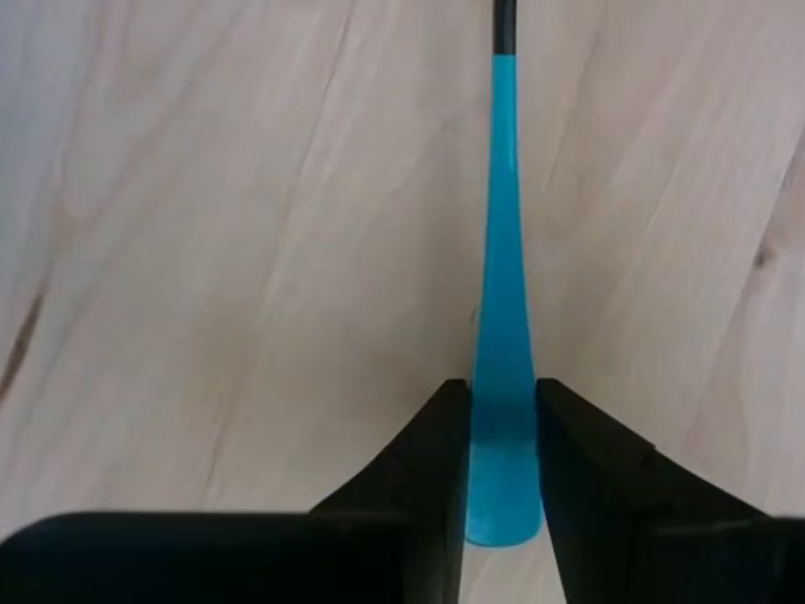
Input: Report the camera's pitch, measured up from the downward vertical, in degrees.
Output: Approx. 6°.
